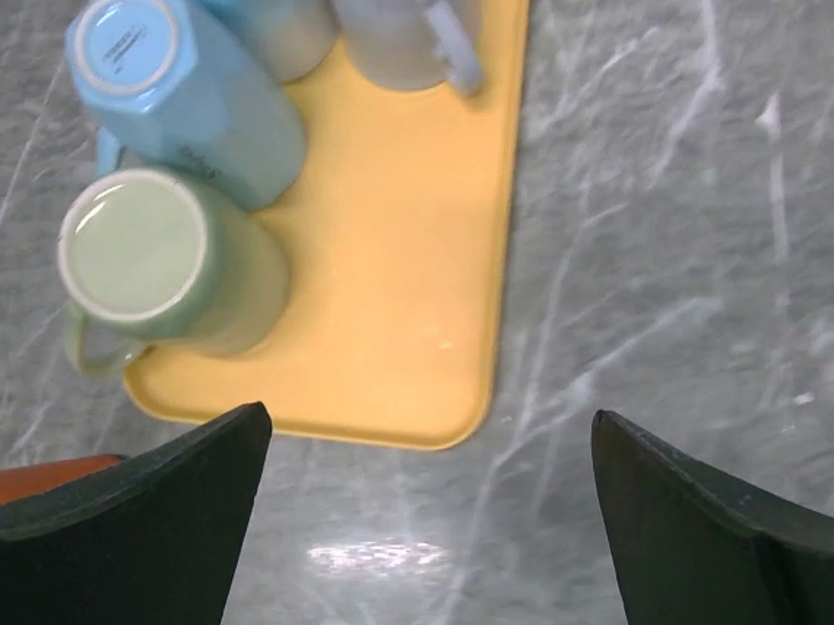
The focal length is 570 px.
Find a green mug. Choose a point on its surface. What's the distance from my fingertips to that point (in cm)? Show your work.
Where the fingertips would meet: at (428, 420), depth ≈ 14.9 cm
Green mug: at (154, 262), depth ≈ 25.8 cm
Ahead = object depth - fingertip depth = 25.8 - 14.9 = 10.9 cm
Right of the fingertips ≈ -12.9 cm
Down from the fingertips ≈ -5.9 cm
Distance = √(ahead² + right² + down²) = √(10.9² + (-12.9)² + (-5.9)²) = 17.9 cm
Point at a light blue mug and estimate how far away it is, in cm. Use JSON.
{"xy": [183, 94], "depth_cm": 24.8}
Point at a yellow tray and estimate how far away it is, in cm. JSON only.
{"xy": [411, 247], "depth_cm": 33.8}
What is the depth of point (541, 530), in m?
0.32
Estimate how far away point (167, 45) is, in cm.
24.3
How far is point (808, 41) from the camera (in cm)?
32.6
